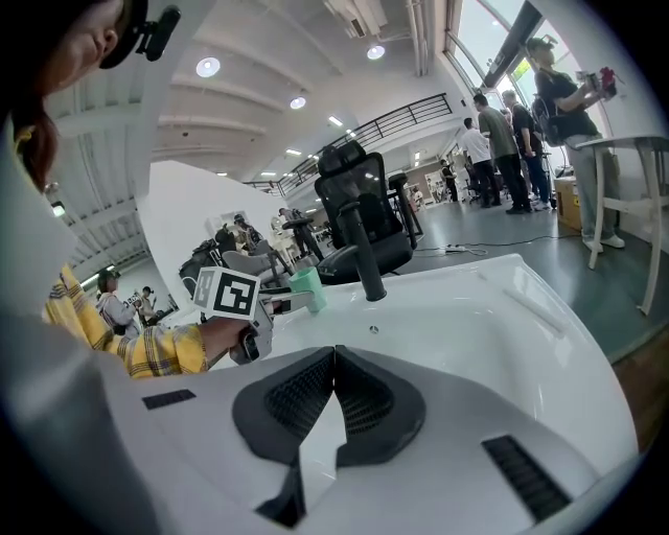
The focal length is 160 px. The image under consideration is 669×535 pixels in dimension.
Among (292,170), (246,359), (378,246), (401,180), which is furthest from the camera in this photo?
(292,170)

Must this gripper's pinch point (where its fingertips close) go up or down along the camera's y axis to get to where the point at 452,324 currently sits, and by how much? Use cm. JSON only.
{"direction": "down", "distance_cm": 2.3}

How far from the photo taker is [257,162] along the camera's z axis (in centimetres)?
526.9

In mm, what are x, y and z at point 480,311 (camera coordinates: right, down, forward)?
(197, 59, 167)

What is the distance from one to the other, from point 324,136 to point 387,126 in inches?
93.88

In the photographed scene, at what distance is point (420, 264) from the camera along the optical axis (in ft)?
5.215

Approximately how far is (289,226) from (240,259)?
0.710 meters

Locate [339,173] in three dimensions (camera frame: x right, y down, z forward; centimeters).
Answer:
(2.2, -66.1, 101.0)

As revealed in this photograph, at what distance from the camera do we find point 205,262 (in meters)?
1.778

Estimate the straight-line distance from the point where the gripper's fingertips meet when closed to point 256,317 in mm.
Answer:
156

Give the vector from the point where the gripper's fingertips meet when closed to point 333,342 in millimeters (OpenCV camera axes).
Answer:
(4, 73, 148)

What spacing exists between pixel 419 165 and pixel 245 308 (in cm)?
650.0

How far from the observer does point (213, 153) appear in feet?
13.757

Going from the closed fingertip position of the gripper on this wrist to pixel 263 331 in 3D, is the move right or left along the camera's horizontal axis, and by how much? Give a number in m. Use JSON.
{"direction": "left", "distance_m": 0.104}

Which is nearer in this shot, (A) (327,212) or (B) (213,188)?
(A) (327,212)

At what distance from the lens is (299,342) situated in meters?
0.289

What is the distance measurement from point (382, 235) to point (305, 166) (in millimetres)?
6321

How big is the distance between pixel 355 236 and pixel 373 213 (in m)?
0.782

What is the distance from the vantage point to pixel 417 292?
27.2 centimetres

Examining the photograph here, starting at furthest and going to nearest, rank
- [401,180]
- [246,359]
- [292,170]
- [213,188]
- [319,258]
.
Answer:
[292,170] > [213,188] > [319,258] > [401,180] > [246,359]

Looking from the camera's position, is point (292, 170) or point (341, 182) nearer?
point (341, 182)

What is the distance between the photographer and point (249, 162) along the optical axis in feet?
16.883

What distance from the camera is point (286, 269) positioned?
145.0cm

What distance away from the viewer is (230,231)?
1645 millimetres

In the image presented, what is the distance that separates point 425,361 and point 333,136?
7132 millimetres

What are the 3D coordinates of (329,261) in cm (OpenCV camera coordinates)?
(-0.9, -1.0, 24.0)

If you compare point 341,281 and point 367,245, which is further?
point 341,281
